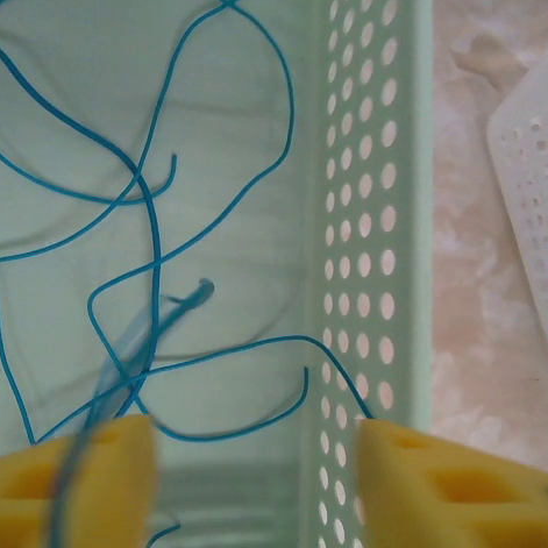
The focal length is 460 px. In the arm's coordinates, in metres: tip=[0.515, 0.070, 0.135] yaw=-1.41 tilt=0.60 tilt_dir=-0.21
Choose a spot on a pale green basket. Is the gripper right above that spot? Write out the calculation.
Pale green basket: pixel (365, 164)
Going straight down, the gripper lands at: (192, 375)
Gap right in the picture ≈ 0.056 m
Gap up in the picture ≈ 0.083 m
Picture right, in the arm's axes = (cos(yaw), sin(yaw)) = (cos(-1.41), sin(-1.41)) = (0.160, -0.987)
Picture up, in the arm's axes = (-sin(yaw), cos(yaw)) = (0.987, 0.160)
Move = gap right × picture right + gap up × picture up = 0.056 × (0.160, -0.987) + 0.083 × (0.987, 0.160) = (0.091, -0.042) m
Target = tip + move = (0.515, 0.070) + (0.091, -0.042) = (0.606, 0.028) m
Length of the move = √(0.091² + (-0.042)²) = 0.100 m
Lined up (within 0.02 m)? 0.100 ≥ 0.02, so no
